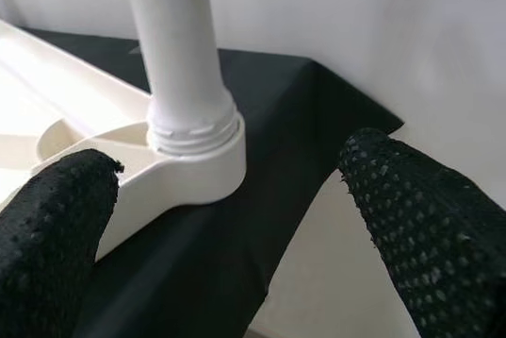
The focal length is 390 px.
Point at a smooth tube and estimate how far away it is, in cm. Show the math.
Position in the image: (192, 118)
Edge pixels: (141, 46), (214, 34)
Span in the image = √((214 − 141)² + (46 − 34)²) = 74 px
True span ≈ 3.8 cm
Depth = focal length × true span / span in the image = 390 × 3.8 / 74 = 20.0 cm
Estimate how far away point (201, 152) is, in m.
0.206
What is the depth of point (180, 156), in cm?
21.0
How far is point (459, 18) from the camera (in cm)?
30.1
